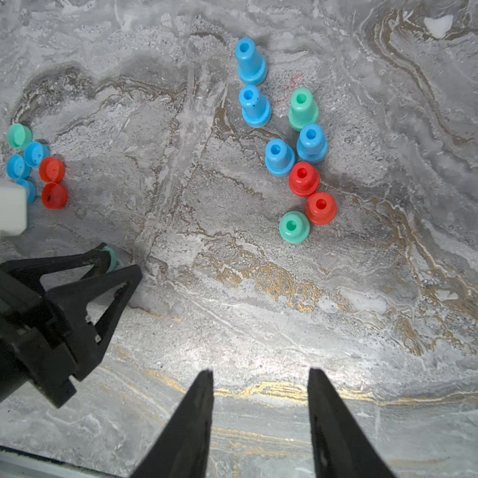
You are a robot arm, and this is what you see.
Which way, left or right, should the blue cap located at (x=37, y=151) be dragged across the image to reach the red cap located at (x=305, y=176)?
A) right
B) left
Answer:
A
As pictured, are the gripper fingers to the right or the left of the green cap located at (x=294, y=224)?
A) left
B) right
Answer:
A
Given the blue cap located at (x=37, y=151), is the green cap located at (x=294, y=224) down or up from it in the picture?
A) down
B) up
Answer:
A
